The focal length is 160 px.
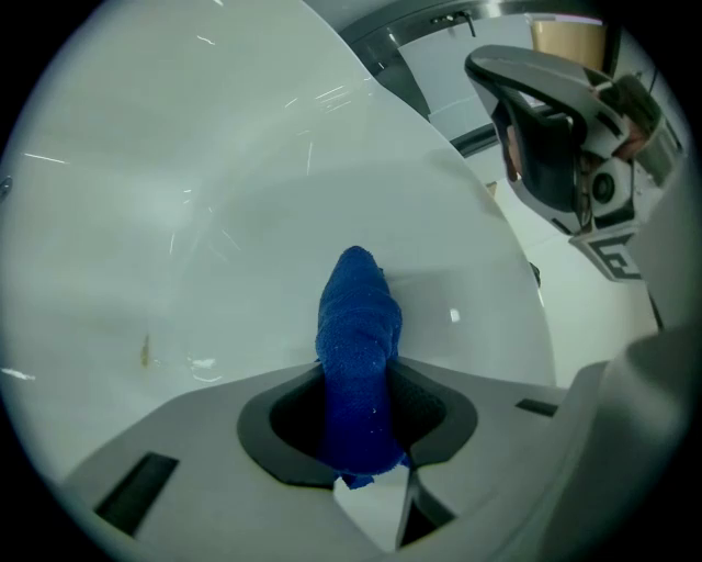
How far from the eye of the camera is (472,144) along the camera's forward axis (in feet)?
2.44

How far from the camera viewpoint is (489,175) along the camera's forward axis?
2.403 ft

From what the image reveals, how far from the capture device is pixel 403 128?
14.9cm

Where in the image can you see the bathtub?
[165, 198]

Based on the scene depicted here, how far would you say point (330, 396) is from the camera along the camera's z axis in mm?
80

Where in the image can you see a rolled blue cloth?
[359, 328]

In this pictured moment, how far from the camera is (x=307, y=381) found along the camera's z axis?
0.08 m
